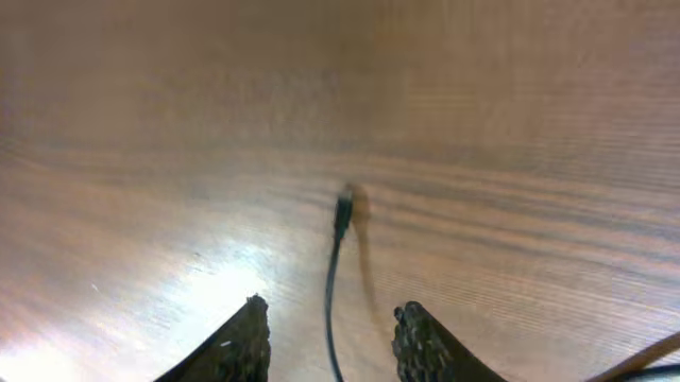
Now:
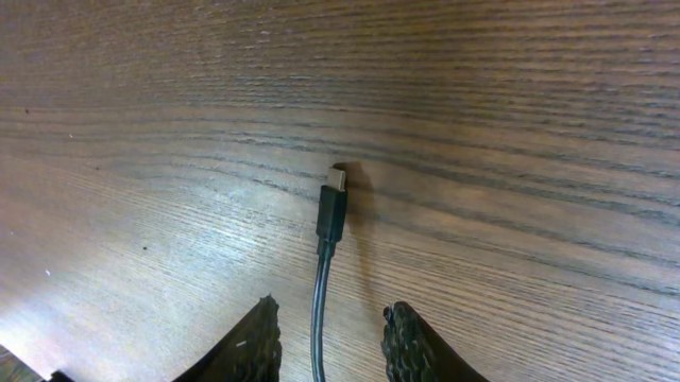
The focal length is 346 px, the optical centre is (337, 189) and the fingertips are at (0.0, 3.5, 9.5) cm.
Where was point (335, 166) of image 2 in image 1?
[348, 187]
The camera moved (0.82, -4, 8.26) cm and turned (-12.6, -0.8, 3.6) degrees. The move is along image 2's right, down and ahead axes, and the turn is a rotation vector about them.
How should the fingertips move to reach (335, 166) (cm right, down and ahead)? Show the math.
Same point in image 1: (348, 187)
Lens distortion: small
Without the rotation = (348, 187) rotated by (12.6, 0.8, -3.6) degrees = (351, 109)
Shift in y = 109 - 166 = -57 px
Pixels from centre = 109 - 189 = -80 px
Depth = (focal length * move down - pixels from centre * move ahead) / shift = (346 * (-4) - (-80) * 8.26) / (-57) = (-1384 - (-660.8)) / (-57) = -723.2 / (-57) = 12.7 cm
Right of the camera = (x - centre x) * depth / focal length = (335 - 337) * 12.7 / 346 = -0.1 cm
Down from the camera = (y - centre y) * depth / focal length = (166 - 189) * 12.7 / 346 = -0.8 cm
Offset = (right, down, depth) - fingertips = (-0.1, -0.8, 12.7) - (0.0, 3.5, 9.5) = (-0.1, -4.3, 3.2) cm
Between the fingers? no
